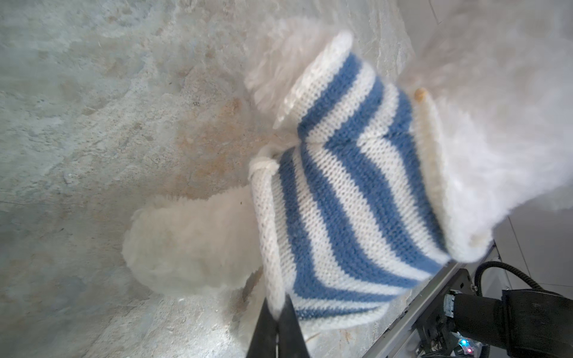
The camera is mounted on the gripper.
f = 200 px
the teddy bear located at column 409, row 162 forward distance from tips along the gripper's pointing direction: 9 mm
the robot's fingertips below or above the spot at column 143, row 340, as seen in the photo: Above
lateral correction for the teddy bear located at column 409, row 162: Right
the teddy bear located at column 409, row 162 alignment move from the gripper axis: 51 mm to the right and 63 mm up
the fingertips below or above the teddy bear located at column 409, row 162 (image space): Below
